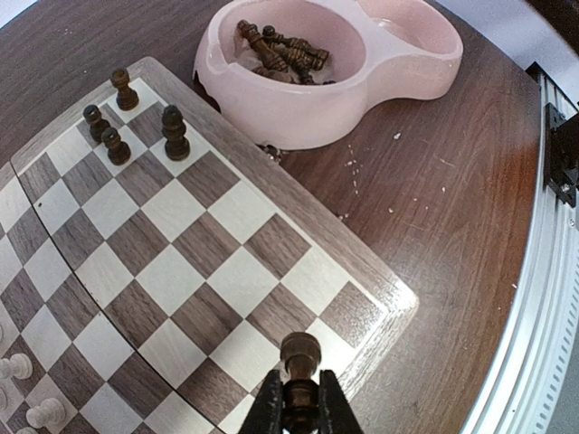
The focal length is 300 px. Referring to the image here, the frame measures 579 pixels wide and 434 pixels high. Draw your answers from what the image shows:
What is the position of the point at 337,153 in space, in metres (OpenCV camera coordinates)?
(0.032, -0.059, 0.240)

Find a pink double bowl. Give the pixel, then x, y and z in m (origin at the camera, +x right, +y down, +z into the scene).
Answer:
(298, 112), at (0.001, -0.078, 0.200)

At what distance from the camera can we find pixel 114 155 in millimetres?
167

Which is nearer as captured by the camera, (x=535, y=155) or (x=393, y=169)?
(x=393, y=169)

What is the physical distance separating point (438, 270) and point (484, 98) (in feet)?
0.846

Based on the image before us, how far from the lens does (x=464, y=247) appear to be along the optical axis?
23.9 centimetres

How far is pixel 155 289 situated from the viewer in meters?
0.157

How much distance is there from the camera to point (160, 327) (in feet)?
0.497

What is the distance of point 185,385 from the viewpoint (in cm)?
14.4

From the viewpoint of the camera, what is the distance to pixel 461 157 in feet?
0.892

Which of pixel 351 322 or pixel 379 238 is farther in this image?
pixel 379 238

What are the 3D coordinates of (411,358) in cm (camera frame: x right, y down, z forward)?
(8.3, 9.7, 19.9)

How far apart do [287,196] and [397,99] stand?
0.174 m

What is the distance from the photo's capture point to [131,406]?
5.23 inches

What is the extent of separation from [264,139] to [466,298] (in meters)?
0.208

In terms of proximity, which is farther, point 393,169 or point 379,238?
point 393,169

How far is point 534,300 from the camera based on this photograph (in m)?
0.239

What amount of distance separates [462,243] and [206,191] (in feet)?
0.694
